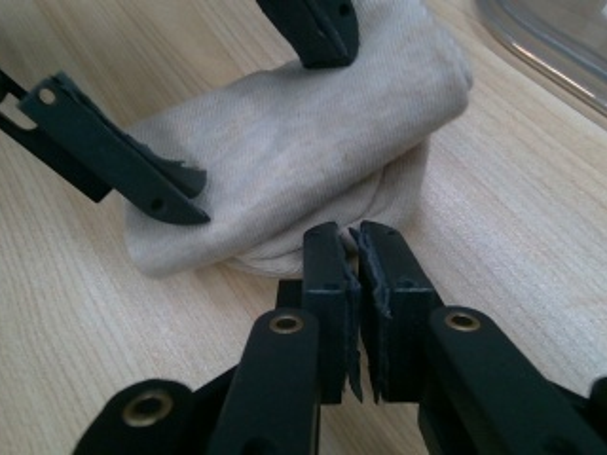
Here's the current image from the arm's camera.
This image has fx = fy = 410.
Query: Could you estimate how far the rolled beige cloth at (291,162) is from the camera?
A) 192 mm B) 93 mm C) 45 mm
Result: B
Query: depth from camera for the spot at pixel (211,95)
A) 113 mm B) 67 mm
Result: A
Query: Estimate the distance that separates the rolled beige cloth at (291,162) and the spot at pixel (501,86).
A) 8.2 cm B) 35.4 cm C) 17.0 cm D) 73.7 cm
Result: A
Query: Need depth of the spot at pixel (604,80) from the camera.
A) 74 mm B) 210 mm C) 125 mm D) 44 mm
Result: C
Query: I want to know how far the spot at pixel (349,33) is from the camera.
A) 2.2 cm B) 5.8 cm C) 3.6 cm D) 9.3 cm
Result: D
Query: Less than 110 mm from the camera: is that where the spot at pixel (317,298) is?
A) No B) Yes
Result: B
